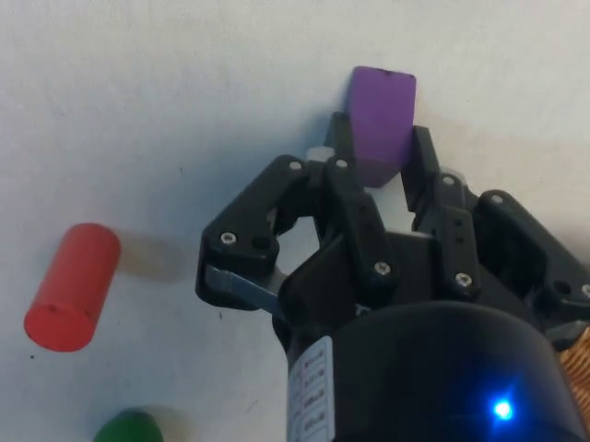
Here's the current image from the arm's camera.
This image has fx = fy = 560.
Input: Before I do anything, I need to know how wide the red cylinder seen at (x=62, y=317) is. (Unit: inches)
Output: roughly 1 in
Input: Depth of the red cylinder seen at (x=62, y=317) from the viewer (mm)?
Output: roughly 235 mm
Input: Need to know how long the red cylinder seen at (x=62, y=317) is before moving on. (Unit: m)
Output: roughly 0.06 m
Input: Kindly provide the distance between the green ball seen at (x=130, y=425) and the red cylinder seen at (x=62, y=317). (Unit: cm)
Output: roughly 14 cm
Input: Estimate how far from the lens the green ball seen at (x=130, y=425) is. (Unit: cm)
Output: roughly 35 cm
